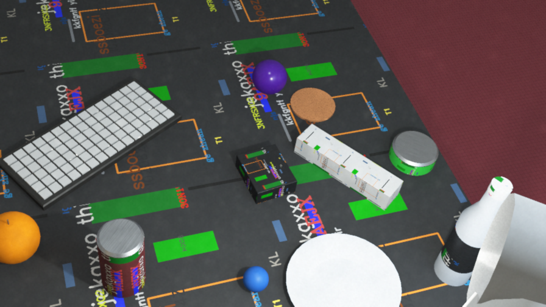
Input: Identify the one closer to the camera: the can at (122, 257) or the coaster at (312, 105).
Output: can
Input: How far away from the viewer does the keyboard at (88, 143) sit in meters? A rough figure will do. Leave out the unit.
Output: 1.2
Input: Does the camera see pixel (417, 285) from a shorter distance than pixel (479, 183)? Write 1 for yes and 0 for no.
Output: 1
